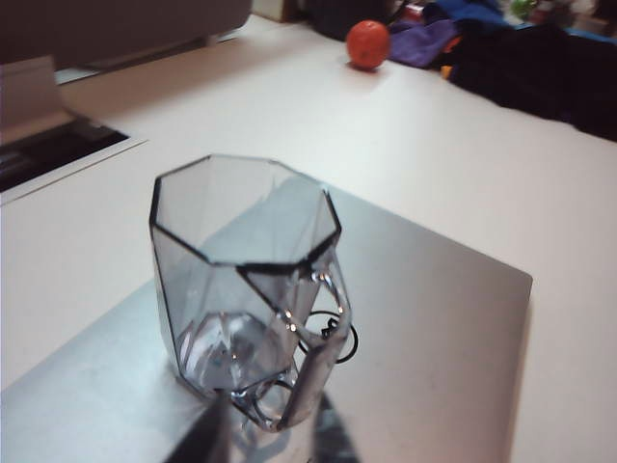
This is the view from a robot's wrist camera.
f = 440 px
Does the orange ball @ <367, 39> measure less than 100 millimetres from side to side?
Yes.

